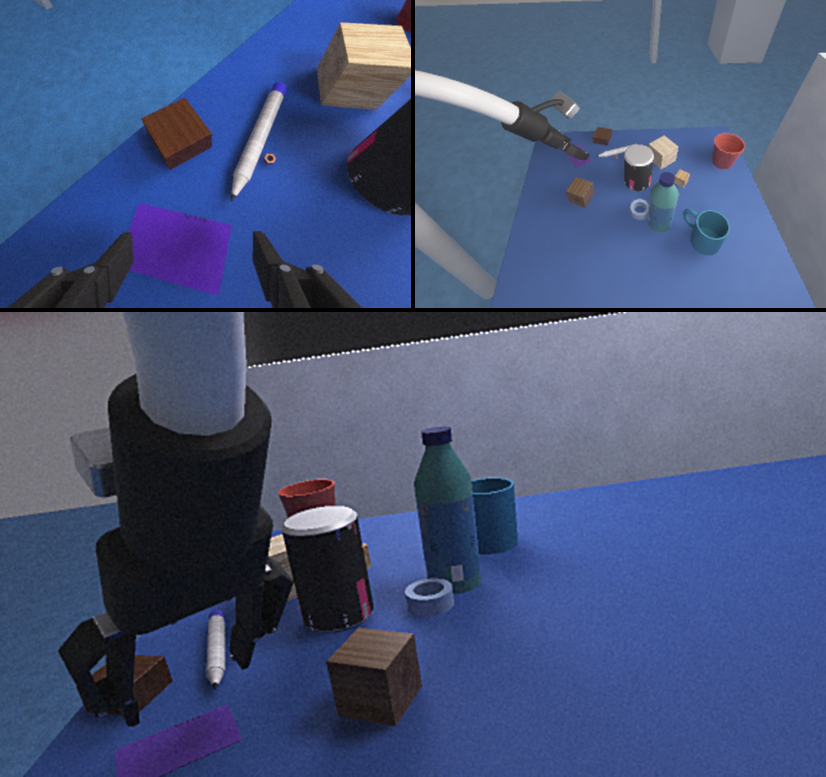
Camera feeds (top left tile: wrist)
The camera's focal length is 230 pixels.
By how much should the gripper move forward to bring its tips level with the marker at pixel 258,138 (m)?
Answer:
around 0.081 meters
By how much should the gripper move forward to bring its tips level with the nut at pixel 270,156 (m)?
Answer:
around 0.085 meters
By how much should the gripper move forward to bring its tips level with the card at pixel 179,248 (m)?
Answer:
around 0.040 meters
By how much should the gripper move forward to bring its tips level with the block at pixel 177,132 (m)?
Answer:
around 0.074 meters
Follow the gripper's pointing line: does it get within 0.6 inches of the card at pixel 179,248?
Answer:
no
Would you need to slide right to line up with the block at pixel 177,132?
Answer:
no
